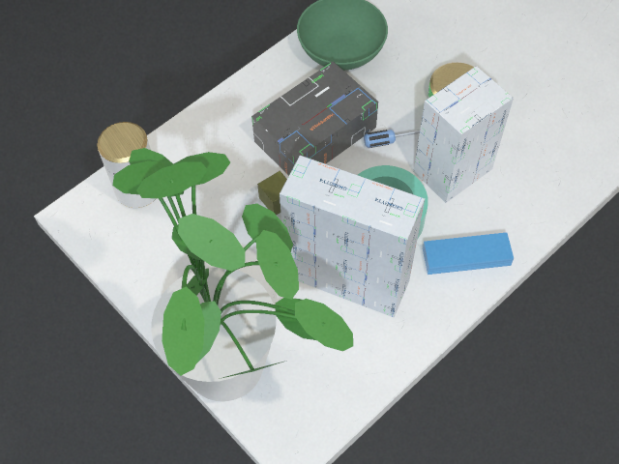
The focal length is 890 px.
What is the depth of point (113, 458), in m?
1.748
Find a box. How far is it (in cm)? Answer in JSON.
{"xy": [315, 119], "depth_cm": 125.9}
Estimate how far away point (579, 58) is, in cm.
139.0
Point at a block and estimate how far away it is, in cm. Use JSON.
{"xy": [467, 253], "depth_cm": 119.7}
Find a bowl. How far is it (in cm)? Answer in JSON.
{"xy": [342, 32], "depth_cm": 141.7}
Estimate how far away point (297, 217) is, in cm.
105.3
